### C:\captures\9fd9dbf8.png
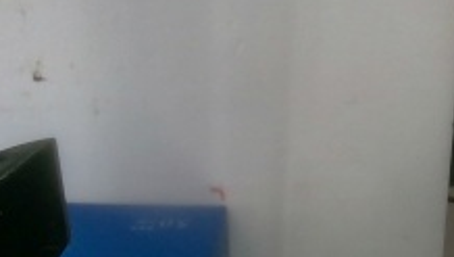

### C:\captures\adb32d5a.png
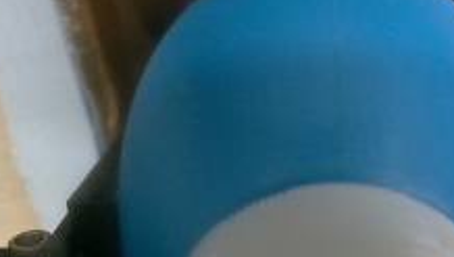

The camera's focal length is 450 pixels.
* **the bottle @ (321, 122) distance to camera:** 74 millimetres
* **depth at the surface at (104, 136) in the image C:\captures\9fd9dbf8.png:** 297 millimetres
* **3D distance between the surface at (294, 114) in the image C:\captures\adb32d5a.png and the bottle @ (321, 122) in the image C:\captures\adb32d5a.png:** 5 millimetres
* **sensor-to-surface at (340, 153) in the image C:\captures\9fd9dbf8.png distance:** 280 millimetres
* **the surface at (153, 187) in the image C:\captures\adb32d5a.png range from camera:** 83 millimetres
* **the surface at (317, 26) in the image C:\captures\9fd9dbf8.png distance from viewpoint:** 264 millimetres
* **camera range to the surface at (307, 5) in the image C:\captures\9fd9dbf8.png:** 262 millimetres
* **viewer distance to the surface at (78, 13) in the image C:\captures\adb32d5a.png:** 99 millimetres
